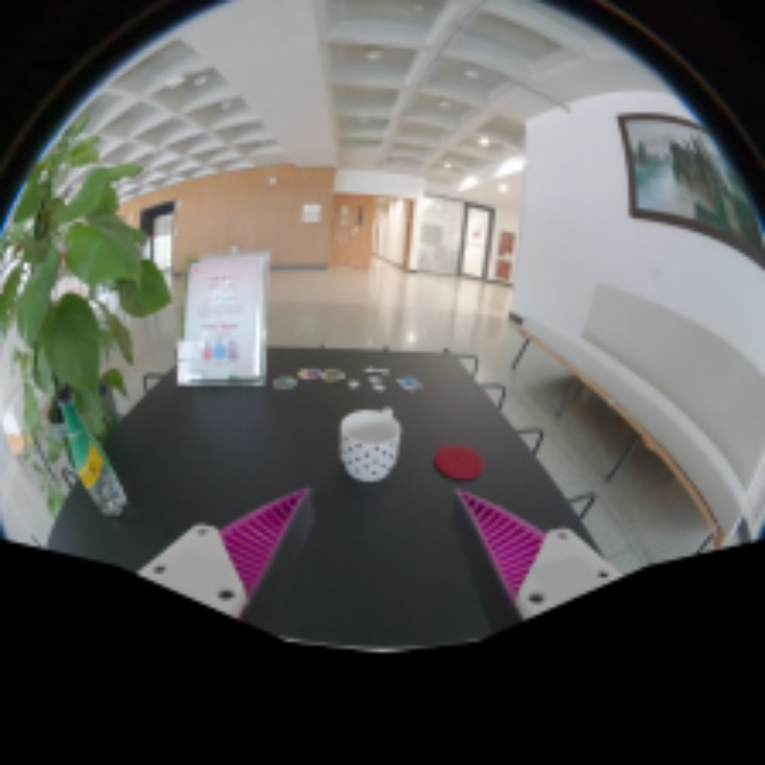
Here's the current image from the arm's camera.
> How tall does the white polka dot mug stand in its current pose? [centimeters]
8.2 centimeters.
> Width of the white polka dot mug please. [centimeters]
7.8 centimeters.
